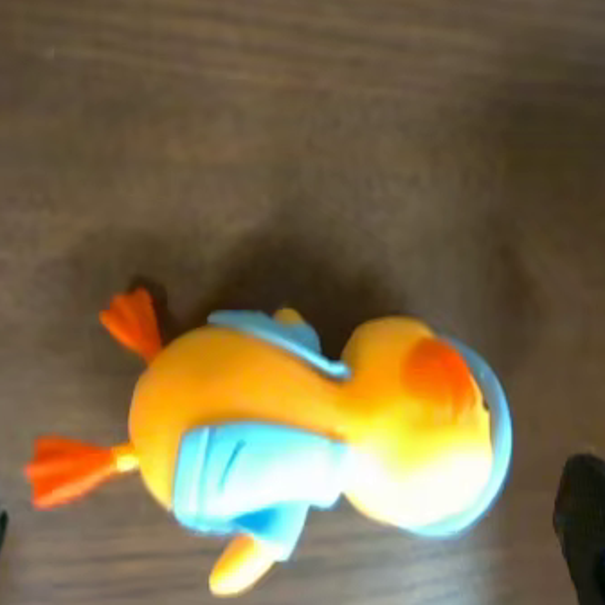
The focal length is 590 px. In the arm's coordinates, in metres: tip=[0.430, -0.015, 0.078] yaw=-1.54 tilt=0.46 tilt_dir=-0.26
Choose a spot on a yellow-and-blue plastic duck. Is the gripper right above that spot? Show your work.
Yellow-and-blue plastic duck: at (328, 433)
Where the gripper would land: (255, 426)
Error right in the image: about 0.019 m
Error up in the image: about -0.004 m
Image right, in the arm's axes = (cos(yaw), sin(yaw)) = (cos(-1.54), sin(-1.54)) = (0.031, -1.000)
Image up, in the arm's axes = (-sin(yaw), cos(yaw)) = (1.000, 0.031)
Move = error right * image right + error up * image up = 0.019 * (0.031, -1.000) + (-0.004) * (1.000, 0.031) = (-0.003, -0.019) m
New position = tip + move = (0.430, -0.015) + (-0.003, -0.019) = (0.427, -0.034) m
Distance to move = sqrt((-0.003)^2 + (-0.019)^2) = 0.019 m
Lined up (within 0.02 m)? 0.019 < 0.02, so yes
